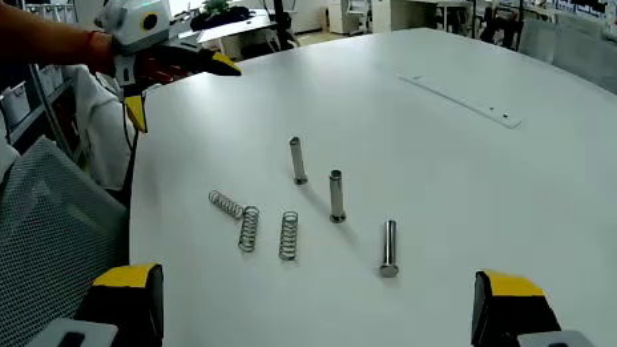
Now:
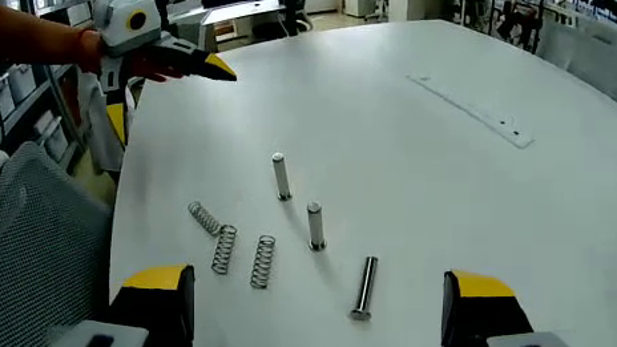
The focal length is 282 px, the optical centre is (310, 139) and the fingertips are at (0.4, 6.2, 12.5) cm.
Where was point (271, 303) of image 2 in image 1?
[301, 272]
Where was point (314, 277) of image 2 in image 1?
[339, 244]
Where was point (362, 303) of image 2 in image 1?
[388, 259]
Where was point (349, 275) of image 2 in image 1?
[371, 240]
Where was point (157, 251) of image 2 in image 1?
[177, 239]
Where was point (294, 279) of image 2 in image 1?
[319, 249]
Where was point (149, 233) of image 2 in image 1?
[167, 224]
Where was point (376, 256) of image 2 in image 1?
[394, 219]
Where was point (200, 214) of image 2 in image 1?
[221, 201]
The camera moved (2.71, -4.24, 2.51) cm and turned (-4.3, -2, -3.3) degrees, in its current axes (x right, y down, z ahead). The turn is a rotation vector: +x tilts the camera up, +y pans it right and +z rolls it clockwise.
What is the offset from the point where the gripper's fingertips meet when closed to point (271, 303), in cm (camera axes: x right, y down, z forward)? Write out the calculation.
In image 1: (301, 272)
Lens distortion: too large to triangulate
Estimated depth: about 21.3 cm
Right of the camera: about -3.3 cm
Down from the camera: about 14.2 cm
From the fingertips = (right, down, depth) - fingertips = (-3.3, 14.2, 21.3) - (0.4, 6.2, 12.5) = (-3.7, 8.0, 8.8) cm
If I closed now, would that point be between the fingertips? no
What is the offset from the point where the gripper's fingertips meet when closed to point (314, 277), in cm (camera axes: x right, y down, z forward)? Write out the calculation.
In image 1: (339, 244)
Lens distortion: too large to triangulate
Estimated depth: about 23.3 cm
Right of the camera: about 0.4 cm
Down from the camera: about 12.4 cm
From the fingertips = (right, down, depth) - fingertips = (0.4, 12.4, 23.3) - (0.4, 6.2, 12.5) = (0.0, 6.2, 10.8) cm
If I closed now, would that point be between the fingertips? no
